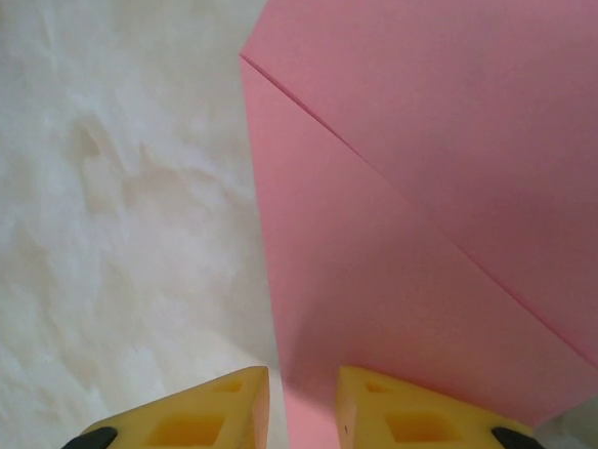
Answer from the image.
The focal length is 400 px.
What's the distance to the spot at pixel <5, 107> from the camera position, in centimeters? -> 13.4
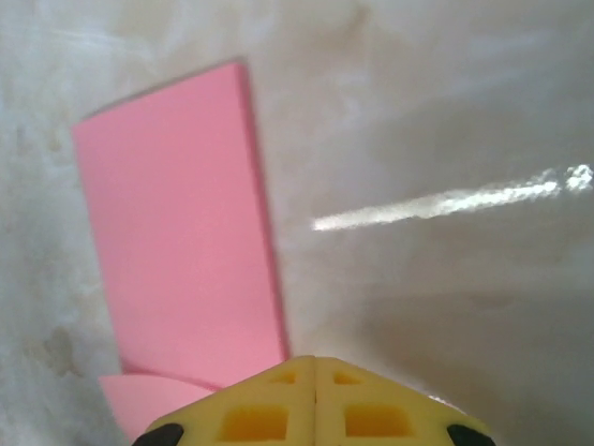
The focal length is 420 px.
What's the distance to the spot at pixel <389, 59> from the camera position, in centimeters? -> 8.8
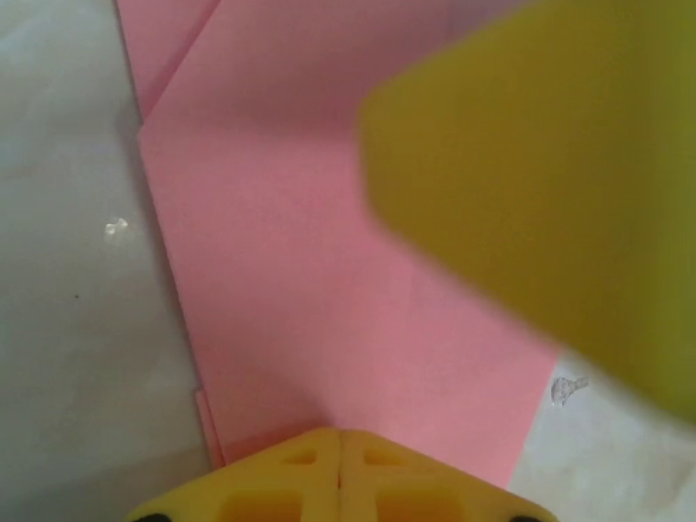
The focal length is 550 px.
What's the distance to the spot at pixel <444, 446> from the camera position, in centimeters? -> 11.1
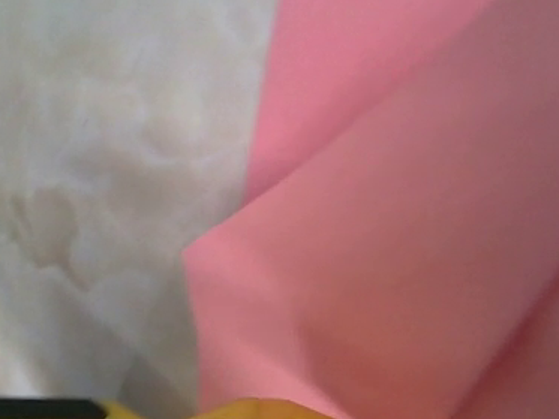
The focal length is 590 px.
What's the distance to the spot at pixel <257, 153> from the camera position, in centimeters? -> 11.0
